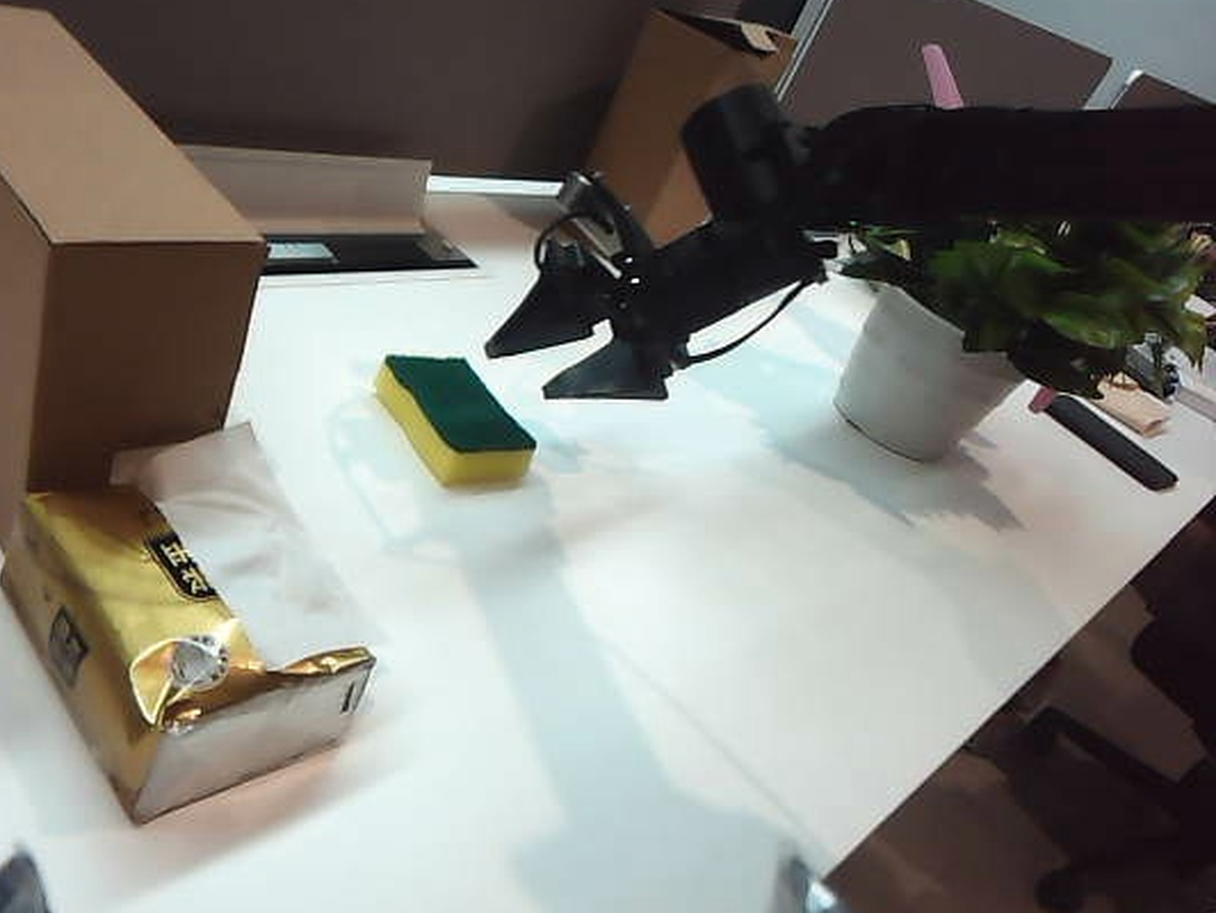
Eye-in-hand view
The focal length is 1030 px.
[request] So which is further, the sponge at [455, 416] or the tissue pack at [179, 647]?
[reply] The sponge is the more distant one.
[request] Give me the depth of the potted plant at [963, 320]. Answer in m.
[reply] Looks like 0.86 metres.
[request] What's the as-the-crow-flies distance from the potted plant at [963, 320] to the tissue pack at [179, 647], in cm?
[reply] Looks like 71 centimetres.
